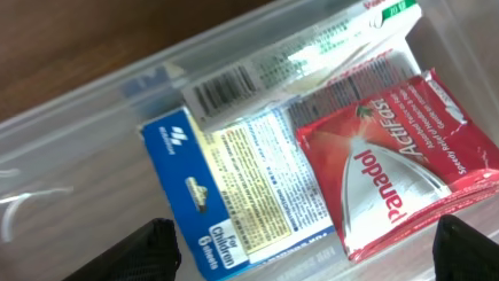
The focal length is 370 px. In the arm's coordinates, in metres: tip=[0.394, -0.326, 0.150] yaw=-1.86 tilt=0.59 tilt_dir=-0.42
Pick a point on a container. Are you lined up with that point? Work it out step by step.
Container: at (47, 179)
Going straight down, the gripper lands at: (276, 188)
Error right in the image ≈ -0.148 m
Error up in the image ≈ 0.002 m
Image right, in the arm's axes = (cos(yaw), sin(yaw)) = (cos(-1.86), sin(-1.86)) = (-0.285, -0.958)
Image up, in the arm's axes = (-sin(yaw), cos(yaw)) = (0.958, -0.285)
Move = error right · image right + error up · image up = -0.148 · (-0.285, -0.958) + 0.002 · (0.958, -0.285) = (0.044, 0.141) m
Goal = tip + move = (0.394, -0.326) + (0.044, 0.141) = (0.438, -0.185) m
Length of the move = √(0.044² + 0.141²) = 0.148 m
Lined up (within 0.02 m)? 0.148 ≥ 0.02, so no
